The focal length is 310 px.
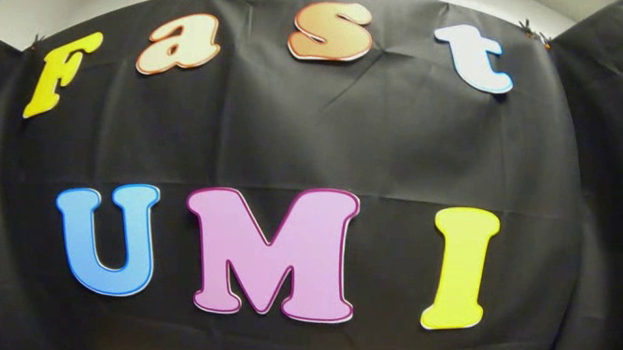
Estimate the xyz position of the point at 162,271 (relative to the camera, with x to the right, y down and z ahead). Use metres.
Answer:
(-0.349, 0.233, 0.594)

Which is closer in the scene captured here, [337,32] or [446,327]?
[446,327]

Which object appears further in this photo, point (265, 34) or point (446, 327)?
point (265, 34)

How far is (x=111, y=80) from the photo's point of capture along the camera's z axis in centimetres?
64.2

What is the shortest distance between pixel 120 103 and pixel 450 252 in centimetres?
87.4

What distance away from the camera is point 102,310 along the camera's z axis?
1.930ft

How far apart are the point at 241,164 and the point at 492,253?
0.603 m

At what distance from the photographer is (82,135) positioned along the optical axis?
2.030 ft

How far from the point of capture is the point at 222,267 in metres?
0.582

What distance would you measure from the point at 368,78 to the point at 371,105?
7.9 cm

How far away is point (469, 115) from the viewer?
2.111 ft

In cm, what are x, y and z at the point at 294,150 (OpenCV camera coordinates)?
(-3.4, -5.7, 61.1)

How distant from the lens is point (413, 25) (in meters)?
0.706

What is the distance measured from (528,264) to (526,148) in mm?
334

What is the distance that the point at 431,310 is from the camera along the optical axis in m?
0.552

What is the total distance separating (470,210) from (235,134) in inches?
21.05

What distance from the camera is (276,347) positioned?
0.569m

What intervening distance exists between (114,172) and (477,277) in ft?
2.925

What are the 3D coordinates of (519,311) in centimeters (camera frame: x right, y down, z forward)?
(53.3, 35.0, 54.3)

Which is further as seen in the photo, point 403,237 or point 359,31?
point 359,31

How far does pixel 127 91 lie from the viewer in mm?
635
